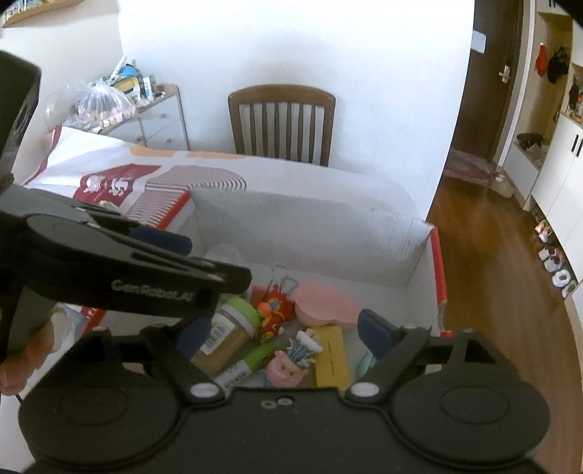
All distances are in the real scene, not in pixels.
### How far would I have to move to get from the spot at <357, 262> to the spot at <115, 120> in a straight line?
101.1 cm

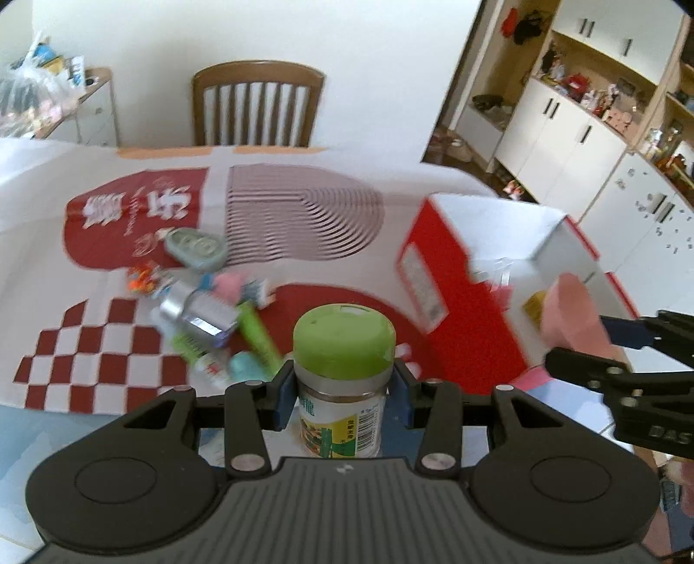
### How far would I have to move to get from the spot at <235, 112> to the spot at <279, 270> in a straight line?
90.7 cm

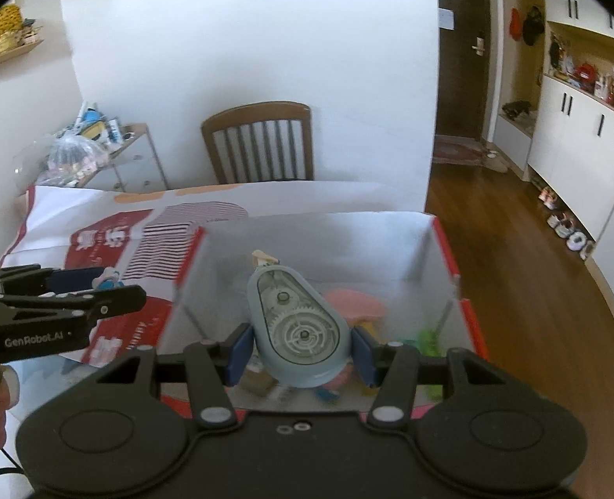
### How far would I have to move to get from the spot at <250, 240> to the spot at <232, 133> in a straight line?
94.8 cm

